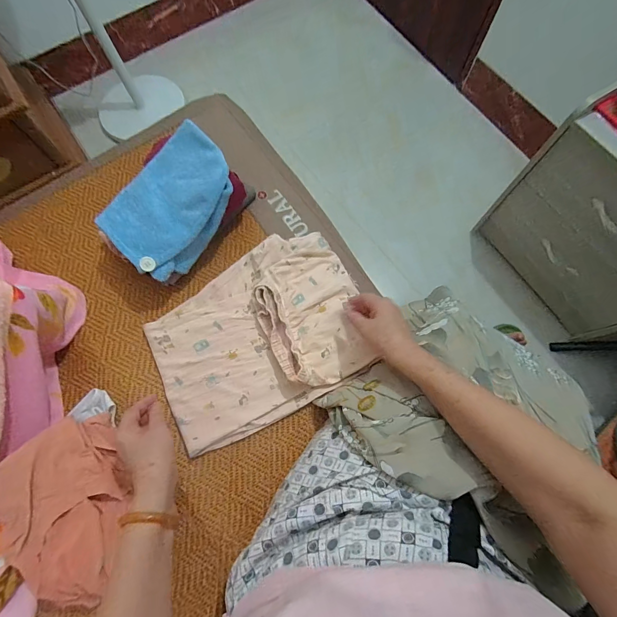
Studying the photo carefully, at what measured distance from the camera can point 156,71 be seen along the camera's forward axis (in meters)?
1.313

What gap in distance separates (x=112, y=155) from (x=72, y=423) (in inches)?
19.80

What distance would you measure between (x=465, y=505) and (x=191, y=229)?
1.694 feet

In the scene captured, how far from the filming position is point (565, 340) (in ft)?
3.725

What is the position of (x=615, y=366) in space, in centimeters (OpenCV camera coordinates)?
(98.8, 18.6, 105.4)

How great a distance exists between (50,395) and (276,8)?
69.51 inches

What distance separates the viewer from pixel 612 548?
257 mm

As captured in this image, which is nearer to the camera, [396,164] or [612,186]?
[612,186]

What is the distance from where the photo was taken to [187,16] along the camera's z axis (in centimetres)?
149.8

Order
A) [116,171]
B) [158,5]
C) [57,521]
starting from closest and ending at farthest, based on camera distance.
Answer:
[57,521] < [116,171] < [158,5]

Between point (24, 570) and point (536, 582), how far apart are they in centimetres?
60.4

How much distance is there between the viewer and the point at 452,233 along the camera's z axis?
46.73 inches

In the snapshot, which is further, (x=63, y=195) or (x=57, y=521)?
(x=63, y=195)

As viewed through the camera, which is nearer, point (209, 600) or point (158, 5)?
point (209, 600)

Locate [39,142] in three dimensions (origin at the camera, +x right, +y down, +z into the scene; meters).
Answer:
(-0.821, -0.508, 1.000)

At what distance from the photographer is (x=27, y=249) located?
59.0cm

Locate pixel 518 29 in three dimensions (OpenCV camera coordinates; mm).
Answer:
(708, -938, 1101)

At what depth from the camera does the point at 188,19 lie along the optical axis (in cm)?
150.8

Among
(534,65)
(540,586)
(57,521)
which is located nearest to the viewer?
(540,586)

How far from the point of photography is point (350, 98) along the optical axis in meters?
1.350

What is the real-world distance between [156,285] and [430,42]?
1.661m

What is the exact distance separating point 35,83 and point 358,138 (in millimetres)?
1274

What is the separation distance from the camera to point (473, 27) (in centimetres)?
124.6
